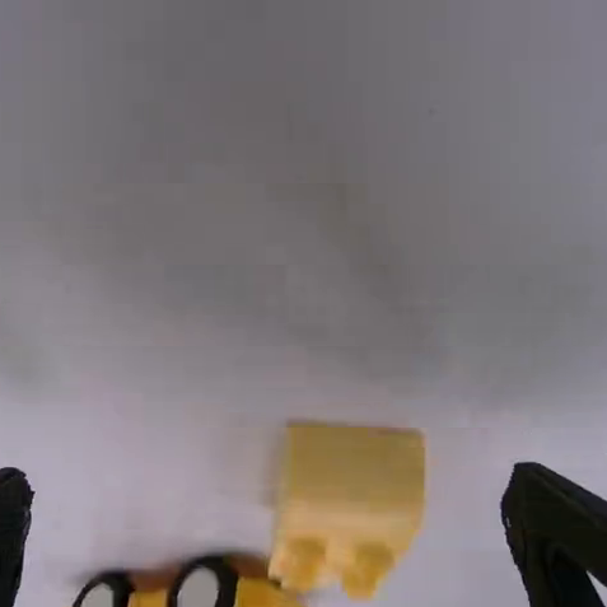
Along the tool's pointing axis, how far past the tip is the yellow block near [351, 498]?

1.3 cm

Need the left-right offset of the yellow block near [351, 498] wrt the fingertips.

1.8 cm right

